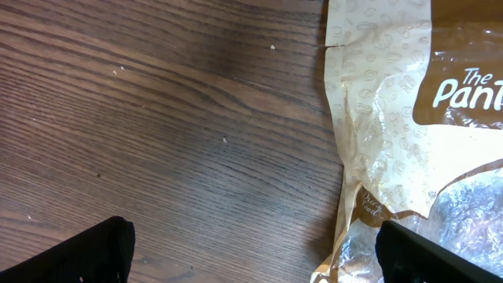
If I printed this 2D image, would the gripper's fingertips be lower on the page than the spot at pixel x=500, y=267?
no
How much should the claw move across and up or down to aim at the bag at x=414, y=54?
7.1cm to the right; 5.8cm up
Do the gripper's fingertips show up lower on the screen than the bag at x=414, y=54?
yes
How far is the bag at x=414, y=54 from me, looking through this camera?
11.0cm
